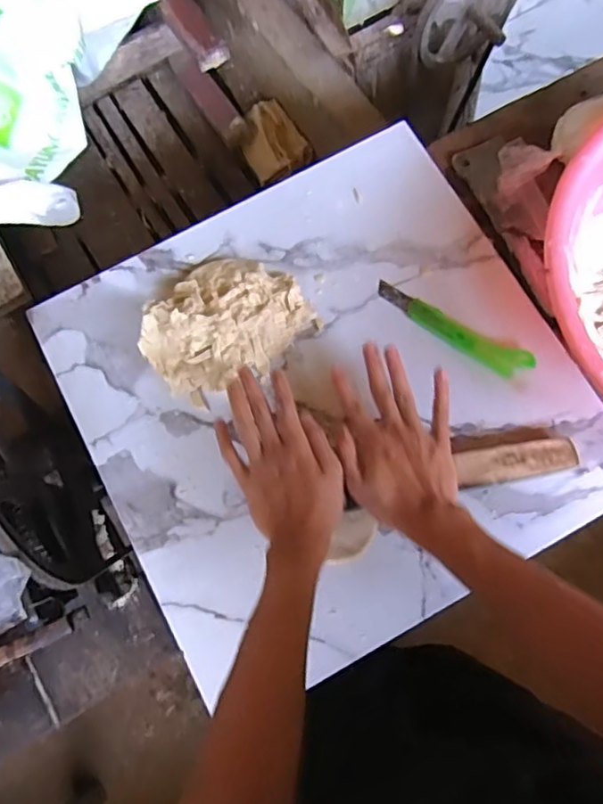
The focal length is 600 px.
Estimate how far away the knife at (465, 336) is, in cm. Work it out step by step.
Edges: (378, 292), (534, 367)
True span across the line of sight ≈ 18.9 cm
Apparent span = sqrt((534 - 378)^2 + (367 - 292)^2) = 173 px
Depth = focal length * true span / apparent span = 600 * 18.9 / 173 = 65.5 cm
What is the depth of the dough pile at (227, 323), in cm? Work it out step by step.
Edges: (163, 380), (292, 275)
True span across the line of sight ≈ 17.6 cm
Apparent span = sqrt((292 - 163)^2 + (380 - 275)^2) = 166 px
Depth = focal length * true span / apparent span = 600 * 17.6 / 166 = 63.6 cm
